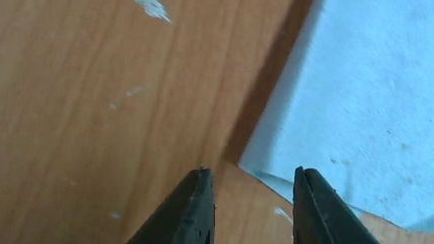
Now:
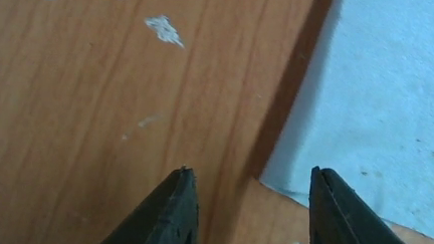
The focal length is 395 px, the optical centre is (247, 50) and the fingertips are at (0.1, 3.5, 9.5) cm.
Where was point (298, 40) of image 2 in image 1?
[281, 18]
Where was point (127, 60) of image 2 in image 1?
[115, 33]
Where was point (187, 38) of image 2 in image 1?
[173, 13]
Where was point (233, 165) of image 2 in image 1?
[217, 135]
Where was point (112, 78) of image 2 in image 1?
[101, 50]
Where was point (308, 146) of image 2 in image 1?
[287, 130]
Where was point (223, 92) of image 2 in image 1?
[207, 64]
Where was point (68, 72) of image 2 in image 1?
[59, 44]
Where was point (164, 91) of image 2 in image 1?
[151, 62]
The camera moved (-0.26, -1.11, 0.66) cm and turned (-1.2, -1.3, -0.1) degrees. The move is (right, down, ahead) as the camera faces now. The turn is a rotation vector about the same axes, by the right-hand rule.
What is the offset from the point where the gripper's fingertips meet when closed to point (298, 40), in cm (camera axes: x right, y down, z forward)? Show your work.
Same point in image 1: (281, 18)
Lens distortion: small
With the camera's turn undone = (281, 18) rotated by (1.2, 1.3, 0.1) degrees = (290, 10)
Disparity in y = 10 - 40 = -30 px
Pixels from centre = 10 - 50 = -40 px
Depth = (focal length * move down - pixels from centre * move ahead) / disparity = (395 * (-1.11) - (-40) * 0.66) / (-30) = (-438.45 - (-26.4)) / (-30) = -412.05 / (-30) = 13.7 cm
Right of the camera = (x - centre x) * depth / focal length = (298 - 247) * 13.7 / 395 = 1.8 cm
Down from the camera = (y - centre y) * depth / focal length = (40 - 50) * 13.7 / 395 = -0.3 cm
Offset = (right, down, depth) - fingertips = (1.8, -0.3, 13.7) - (0.1, 3.5, 9.5) = (1.7, -3.8, 4.2) cm
If I closed now, would that point be between the fingertips? no
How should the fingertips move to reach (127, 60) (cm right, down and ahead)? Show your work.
Same point in image 1: (115, 33)
Lens distortion: small
With the camera's turn undone = (115, 33) rotated by (1.2, 1.3, 0.1) degrees = (125, 25)
Disparity in y = 25 - 60 = -35 px
Pixels from centre = 25 - 50 = -25 px
Depth = (focal length * move down - pixels from centre * move ahead) / disparity = (395 * (-1.11) - (-25) * 0.66) / (-35) = (-438.45 - (-16.5)) / (-35) = -421.95 / (-35) = 12.1 cm
Right of the camera = (x - centre x) * depth / focal length = (127 - 247) * 12.1 / 395 = -3.7 cm
Down from the camera = (y - centre y) * depth / focal length = (60 - 50) * 12.1 / 395 = 0.3 cm
Offset = (right, down, depth) - fingertips = (-3.7, 0.3, 12.1) - (0.1, 3.5, 9.5) = (-3.8, -3.2, 2.6) cm
If I closed now, would that point be between the fingertips? no
